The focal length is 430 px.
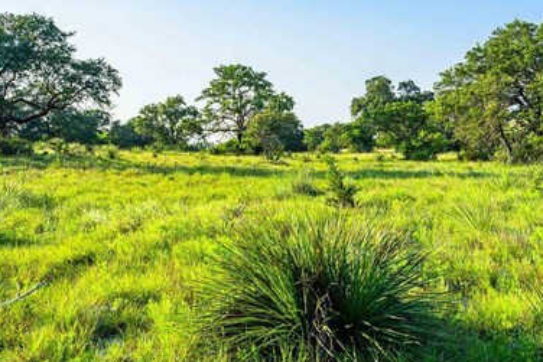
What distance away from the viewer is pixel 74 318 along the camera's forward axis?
3788mm

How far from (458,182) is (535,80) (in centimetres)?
2262

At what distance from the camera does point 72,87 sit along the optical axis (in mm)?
28182

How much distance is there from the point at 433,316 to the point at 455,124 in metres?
31.8

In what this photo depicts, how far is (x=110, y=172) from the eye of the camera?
17.3 meters

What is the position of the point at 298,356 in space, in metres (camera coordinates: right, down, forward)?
(0.19, 1.08, 2.83)

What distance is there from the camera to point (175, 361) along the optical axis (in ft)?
9.69

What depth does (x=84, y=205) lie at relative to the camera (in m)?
9.87

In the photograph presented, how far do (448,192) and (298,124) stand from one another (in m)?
49.7

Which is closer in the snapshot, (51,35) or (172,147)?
(51,35)

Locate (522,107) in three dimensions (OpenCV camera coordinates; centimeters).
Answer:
(1849, -537, 2907)

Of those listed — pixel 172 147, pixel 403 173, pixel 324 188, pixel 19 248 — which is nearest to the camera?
pixel 19 248

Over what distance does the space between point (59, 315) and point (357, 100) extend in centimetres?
6680

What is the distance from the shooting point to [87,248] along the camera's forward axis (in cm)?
607

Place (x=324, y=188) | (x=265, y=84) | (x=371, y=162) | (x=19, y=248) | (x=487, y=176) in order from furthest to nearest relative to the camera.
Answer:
(x=265, y=84) → (x=371, y=162) → (x=487, y=176) → (x=324, y=188) → (x=19, y=248)

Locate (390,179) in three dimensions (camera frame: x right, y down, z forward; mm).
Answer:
(3951, -56, 13841)

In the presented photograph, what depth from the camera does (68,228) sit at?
7.41 m

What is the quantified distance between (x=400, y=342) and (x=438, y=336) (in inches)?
15.5

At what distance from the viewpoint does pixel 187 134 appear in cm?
5301

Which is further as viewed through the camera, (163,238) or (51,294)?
(163,238)

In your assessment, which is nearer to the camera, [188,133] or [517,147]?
[517,147]

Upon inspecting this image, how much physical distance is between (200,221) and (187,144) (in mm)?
42029

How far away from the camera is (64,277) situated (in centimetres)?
500
